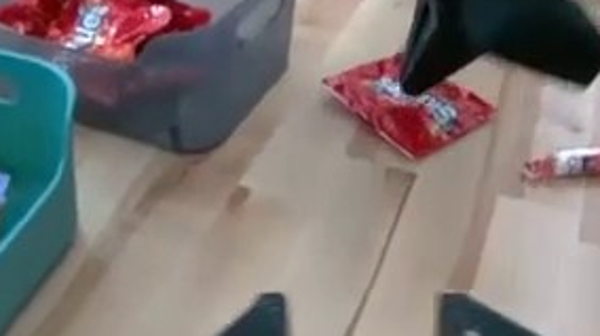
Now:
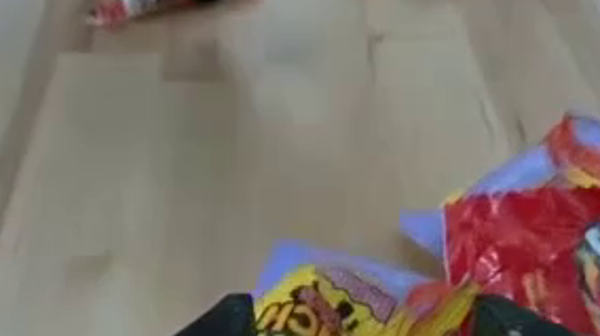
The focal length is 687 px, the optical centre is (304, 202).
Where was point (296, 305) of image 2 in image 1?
out of view
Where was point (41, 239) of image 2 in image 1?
out of view
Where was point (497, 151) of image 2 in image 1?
out of view
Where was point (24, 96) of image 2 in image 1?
[473, 225]
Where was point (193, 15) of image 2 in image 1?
out of view
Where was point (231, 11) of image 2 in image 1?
out of view
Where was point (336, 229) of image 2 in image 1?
out of view
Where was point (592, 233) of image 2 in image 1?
out of view
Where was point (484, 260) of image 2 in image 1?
out of view
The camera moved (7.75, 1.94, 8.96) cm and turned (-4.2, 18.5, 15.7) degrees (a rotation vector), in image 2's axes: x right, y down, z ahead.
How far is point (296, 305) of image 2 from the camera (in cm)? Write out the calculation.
Same point in image 1: out of view, so can't triangulate
Estimated depth ≈ 17.6 cm
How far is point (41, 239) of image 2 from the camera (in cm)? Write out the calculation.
Same point in image 1: out of view, so can't triangulate
Estimated depth ≈ 21.7 cm
